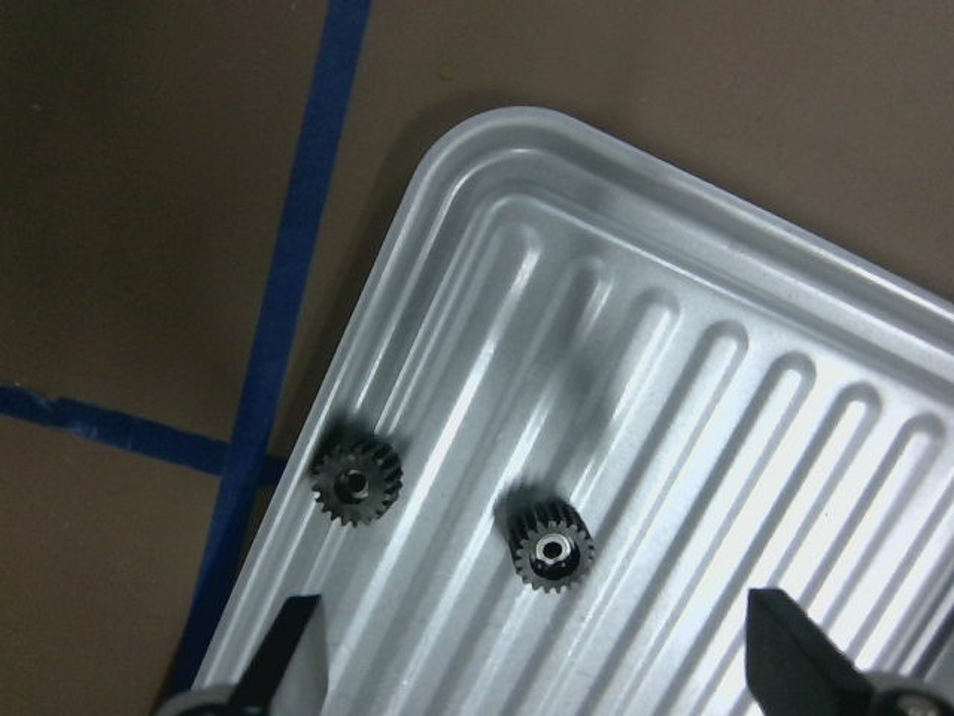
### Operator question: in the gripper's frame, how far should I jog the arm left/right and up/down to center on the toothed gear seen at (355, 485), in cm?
To center the toothed gear seen at (355, 485) on the tool axis, the gripper moves 4.4 cm to the left and 2.3 cm up.

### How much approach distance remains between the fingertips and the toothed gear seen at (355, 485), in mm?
The toothed gear seen at (355, 485) is 20 mm ahead.

